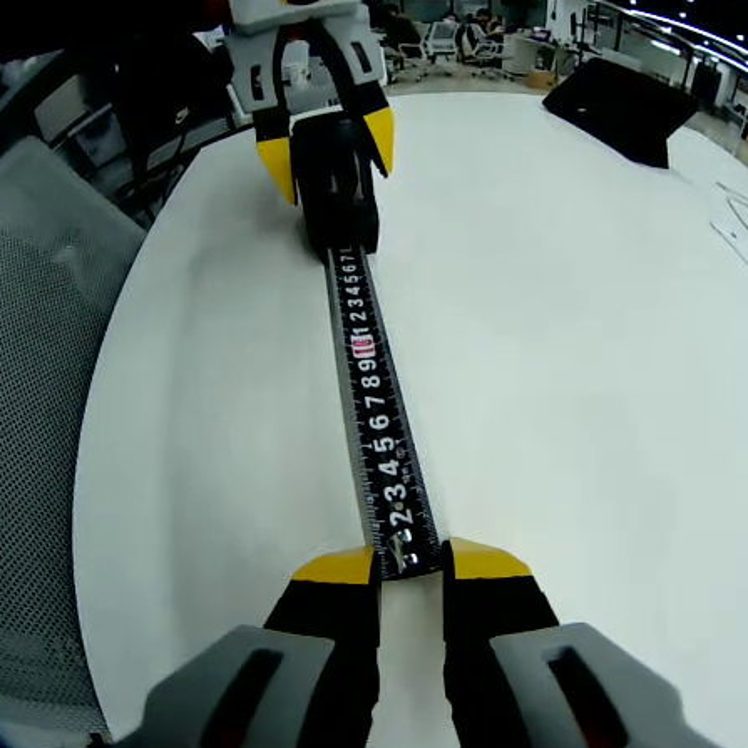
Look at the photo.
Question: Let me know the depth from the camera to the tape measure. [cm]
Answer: I'd estimate 11.7 cm.

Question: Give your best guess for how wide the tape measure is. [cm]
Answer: Just about 2.3 cm.

